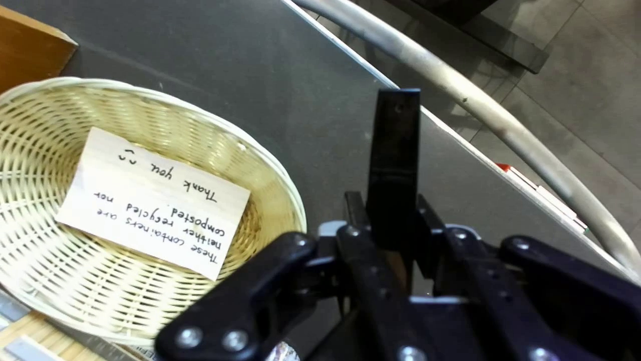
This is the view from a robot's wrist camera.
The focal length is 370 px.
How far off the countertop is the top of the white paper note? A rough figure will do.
It reaches 2 cm.
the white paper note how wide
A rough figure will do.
Looks like 7 cm.
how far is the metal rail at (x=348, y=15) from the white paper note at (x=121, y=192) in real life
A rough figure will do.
Best guess: 27 cm.
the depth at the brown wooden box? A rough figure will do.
The depth is 24 cm.
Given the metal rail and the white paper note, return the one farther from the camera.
The metal rail is the more distant one.
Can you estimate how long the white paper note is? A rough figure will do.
About 12 cm, I think.
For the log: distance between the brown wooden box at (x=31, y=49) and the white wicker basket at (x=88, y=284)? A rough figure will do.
Somewhere around 16 cm.
